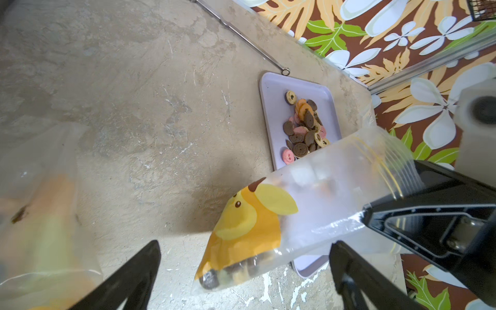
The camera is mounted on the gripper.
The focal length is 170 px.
how far sideways is the ziploc bag at 268,223 from the tool tip
A. right by 2 centimeters B. left by 2 centimeters
A. right by 2 centimeters
Project the fingertip-to-ziploc bag at 268,223 vector onto the approach axis: how long is it?
A. 12 centimeters B. 6 centimeters
B. 6 centimeters
